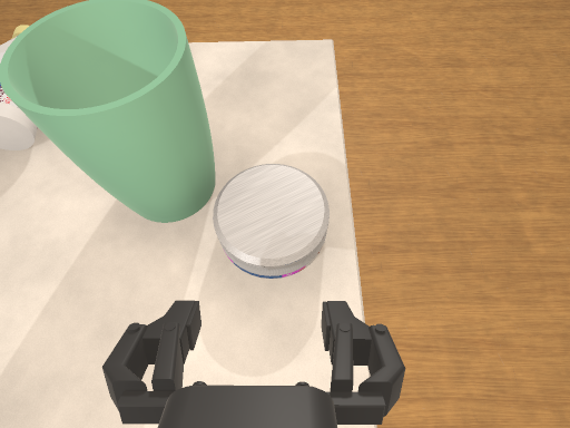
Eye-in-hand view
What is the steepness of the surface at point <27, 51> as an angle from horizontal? Around 90°.
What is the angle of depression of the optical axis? Around 62°.
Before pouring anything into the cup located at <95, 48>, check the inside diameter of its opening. Around 0.088m.
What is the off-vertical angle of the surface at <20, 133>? Around 0°.
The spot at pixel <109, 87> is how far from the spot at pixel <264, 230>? Around 0.153m.
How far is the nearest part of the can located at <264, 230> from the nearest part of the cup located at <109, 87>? Around 0.015m.
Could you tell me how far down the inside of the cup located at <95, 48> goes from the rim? Around 0.122m.
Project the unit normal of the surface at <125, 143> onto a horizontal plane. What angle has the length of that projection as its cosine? Around 1°.
